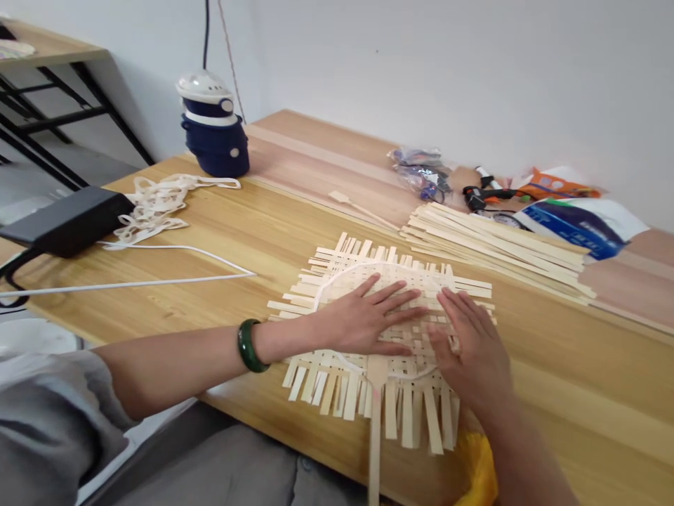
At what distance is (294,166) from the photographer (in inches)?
19.88

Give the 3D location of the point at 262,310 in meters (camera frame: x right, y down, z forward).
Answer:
(-0.102, 0.104, 0.300)

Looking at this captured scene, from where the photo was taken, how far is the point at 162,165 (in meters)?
0.44

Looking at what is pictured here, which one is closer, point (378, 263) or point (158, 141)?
point (378, 263)

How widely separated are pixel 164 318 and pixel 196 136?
367 millimetres

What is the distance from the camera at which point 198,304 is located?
293 mm

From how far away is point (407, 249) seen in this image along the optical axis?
403 mm

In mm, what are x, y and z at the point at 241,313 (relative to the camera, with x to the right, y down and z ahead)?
(-129, 108, 294)

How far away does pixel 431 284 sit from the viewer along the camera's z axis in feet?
1.19

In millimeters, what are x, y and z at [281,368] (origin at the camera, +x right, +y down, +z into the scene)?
(-65, 180, 257)

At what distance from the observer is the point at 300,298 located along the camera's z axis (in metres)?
0.31

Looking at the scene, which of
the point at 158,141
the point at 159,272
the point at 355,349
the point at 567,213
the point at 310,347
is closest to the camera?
the point at 310,347

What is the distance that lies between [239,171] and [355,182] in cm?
24.2

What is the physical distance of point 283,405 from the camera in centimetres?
23.8

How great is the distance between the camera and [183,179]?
0.41 meters

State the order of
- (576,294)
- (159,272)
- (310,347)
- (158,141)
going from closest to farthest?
(310,347) → (159,272) → (576,294) → (158,141)

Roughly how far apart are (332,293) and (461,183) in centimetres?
51.8

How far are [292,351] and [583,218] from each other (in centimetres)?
61.1

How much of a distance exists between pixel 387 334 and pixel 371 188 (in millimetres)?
390

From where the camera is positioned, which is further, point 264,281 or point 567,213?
point 567,213

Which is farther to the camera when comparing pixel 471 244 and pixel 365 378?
pixel 471 244

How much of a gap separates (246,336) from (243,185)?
38.7 centimetres

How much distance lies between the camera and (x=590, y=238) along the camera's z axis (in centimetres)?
43.2
